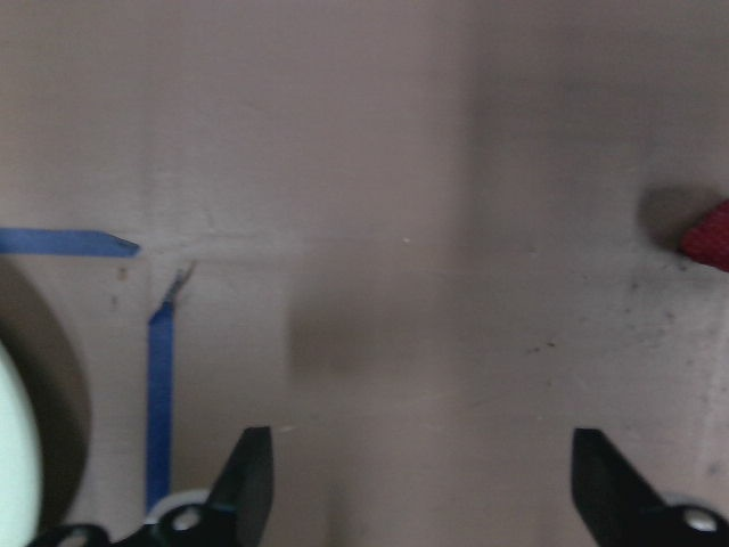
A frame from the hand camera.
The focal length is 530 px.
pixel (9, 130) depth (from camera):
0.191 m
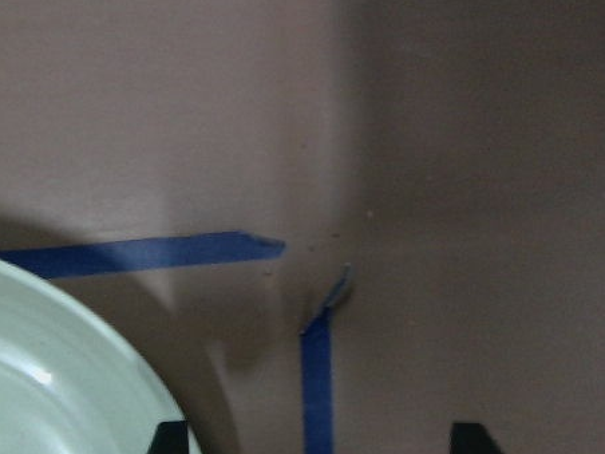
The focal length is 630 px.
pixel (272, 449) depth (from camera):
0.208 m
